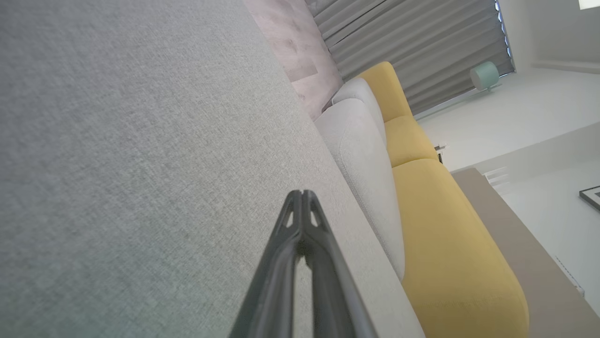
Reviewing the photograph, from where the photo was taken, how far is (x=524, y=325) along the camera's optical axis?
68.9cm

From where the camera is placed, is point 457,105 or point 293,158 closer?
point 293,158

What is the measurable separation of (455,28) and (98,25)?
12.767 ft

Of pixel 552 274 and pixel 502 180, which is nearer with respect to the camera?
pixel 552 274

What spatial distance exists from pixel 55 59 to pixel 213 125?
0.311 ft

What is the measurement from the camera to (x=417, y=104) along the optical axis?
11.043 ft

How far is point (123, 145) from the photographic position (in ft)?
0.403

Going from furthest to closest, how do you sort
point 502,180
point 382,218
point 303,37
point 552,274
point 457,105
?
point 457,105 → point 303,37 → point 502,180 → point 552,274 → point 382,218

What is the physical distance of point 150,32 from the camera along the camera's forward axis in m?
0.165

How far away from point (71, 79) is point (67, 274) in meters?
0.097

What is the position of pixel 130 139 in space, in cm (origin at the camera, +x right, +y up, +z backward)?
(-9.6, 2.2, -12.7)

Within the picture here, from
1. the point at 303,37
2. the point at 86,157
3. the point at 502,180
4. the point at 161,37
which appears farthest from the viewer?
the point at 303,37

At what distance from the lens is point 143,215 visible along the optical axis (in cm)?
12.0

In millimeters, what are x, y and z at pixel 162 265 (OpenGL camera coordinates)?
(-73, -46, -120)

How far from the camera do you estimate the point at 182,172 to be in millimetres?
146

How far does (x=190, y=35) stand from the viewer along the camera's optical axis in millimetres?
202

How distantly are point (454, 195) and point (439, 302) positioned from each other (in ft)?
2.006

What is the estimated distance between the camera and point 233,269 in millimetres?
153

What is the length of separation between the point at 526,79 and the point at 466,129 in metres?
1.178

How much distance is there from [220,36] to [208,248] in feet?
0.739

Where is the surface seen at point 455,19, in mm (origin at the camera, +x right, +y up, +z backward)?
(1971, 2017, -2786)

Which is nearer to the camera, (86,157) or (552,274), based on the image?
(86,157)

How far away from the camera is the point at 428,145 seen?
178.9 centimetres
